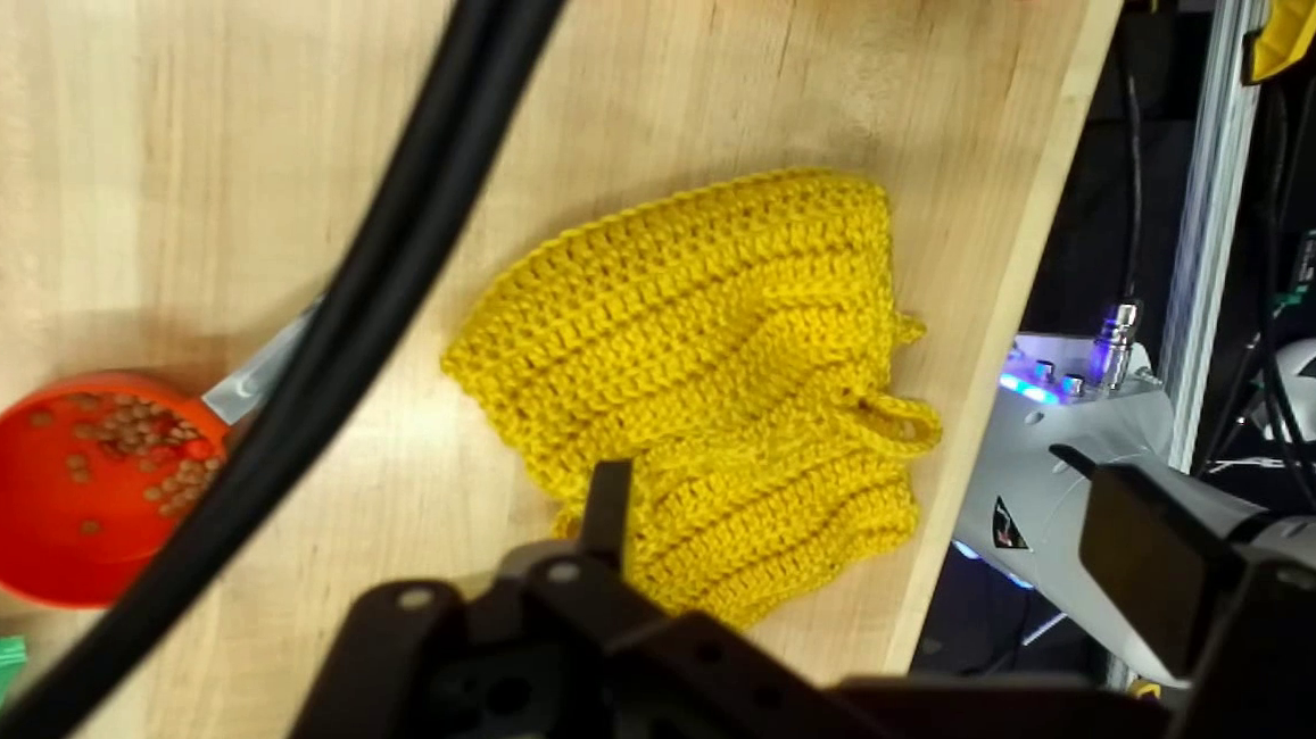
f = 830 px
need width of the yellow knitted cloth
1) 24 cm
2) 37 cm
3) 10 cm
4) 15 cm
Answer:
4)
Length of the straight line joining the yellow knitted cloth located at (714, 363) and the red cup located at (89, 489)?
1) 10 cm
2) 15 cm
3) 33 cm
4) 22 cm
Answer:
4)
